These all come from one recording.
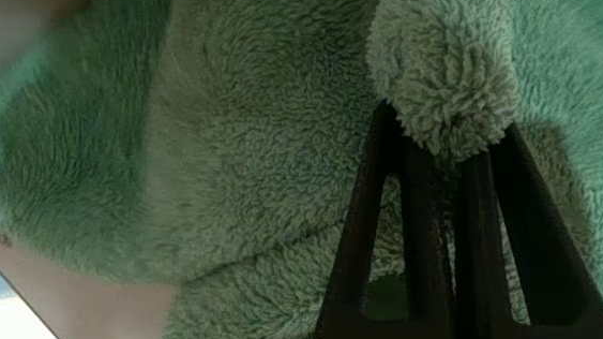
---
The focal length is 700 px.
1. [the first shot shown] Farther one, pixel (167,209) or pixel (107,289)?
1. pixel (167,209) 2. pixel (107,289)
2
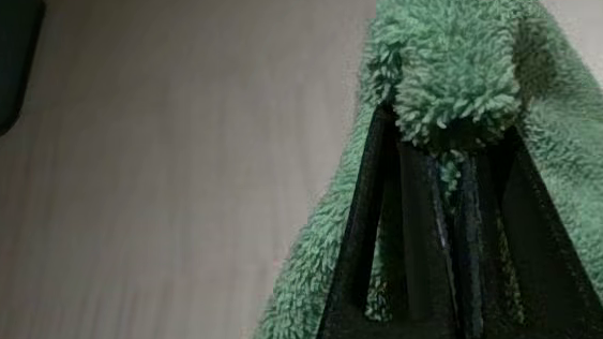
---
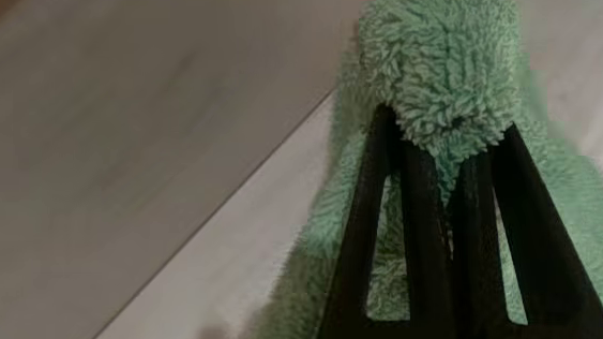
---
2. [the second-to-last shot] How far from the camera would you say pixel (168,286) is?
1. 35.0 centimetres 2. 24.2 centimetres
1
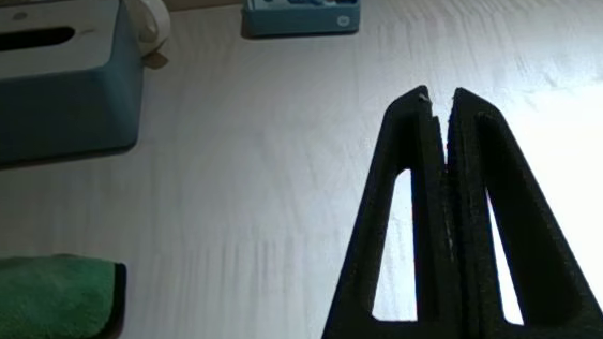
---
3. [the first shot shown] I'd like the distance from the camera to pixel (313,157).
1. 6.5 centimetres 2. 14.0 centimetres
2
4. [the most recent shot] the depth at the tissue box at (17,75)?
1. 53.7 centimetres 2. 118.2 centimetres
1
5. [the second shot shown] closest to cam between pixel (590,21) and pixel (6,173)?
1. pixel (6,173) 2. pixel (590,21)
2
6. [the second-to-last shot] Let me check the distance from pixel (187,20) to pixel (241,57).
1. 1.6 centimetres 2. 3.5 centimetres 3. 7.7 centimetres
2
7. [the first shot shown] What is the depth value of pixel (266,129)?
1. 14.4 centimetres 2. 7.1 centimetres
1
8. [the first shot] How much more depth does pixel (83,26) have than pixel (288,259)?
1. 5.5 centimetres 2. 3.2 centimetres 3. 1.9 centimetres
2
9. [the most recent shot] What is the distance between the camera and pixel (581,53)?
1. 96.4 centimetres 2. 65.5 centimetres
2
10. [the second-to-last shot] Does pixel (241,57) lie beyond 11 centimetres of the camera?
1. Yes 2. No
1
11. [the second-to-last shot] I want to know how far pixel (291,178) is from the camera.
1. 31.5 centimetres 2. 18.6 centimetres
1
